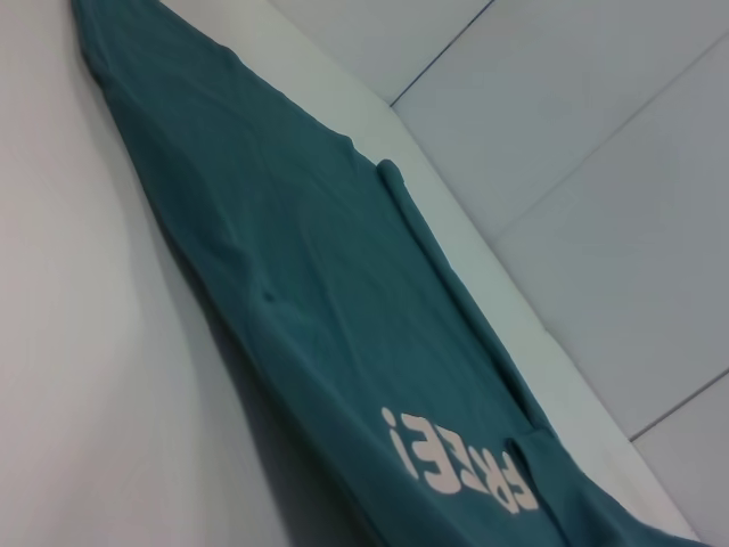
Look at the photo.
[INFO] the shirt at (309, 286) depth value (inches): 18.5
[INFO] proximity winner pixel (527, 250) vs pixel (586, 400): pixel (586, 400)
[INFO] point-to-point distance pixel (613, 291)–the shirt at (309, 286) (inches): 26.6
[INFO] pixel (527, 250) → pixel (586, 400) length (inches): 11.7
